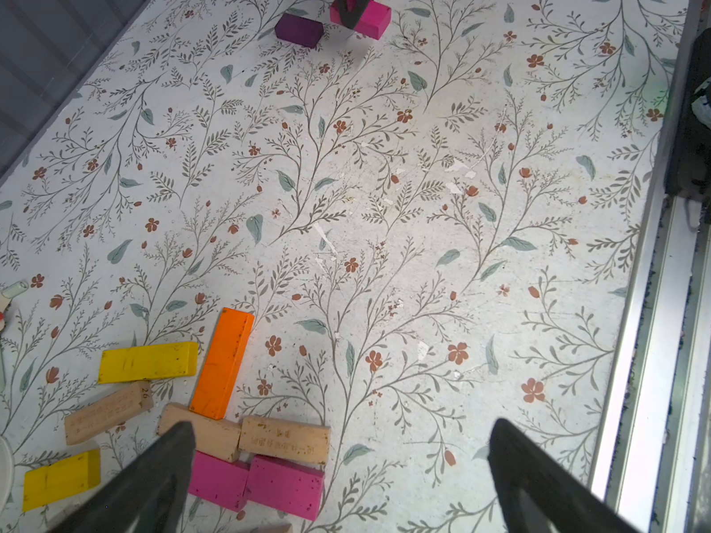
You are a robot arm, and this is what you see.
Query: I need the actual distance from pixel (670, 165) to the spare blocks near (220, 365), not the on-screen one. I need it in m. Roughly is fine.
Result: That's roughly 0.46m.
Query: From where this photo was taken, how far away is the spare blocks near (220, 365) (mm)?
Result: I'd estimate 265mm.
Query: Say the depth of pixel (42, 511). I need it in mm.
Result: The camera is 251mm from pixel (42, 511).
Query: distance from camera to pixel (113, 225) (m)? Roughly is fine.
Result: It's roughly 0.33m from the lens.
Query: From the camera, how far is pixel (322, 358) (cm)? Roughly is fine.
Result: Estimated at 27cm.
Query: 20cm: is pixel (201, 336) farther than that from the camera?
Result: Yes
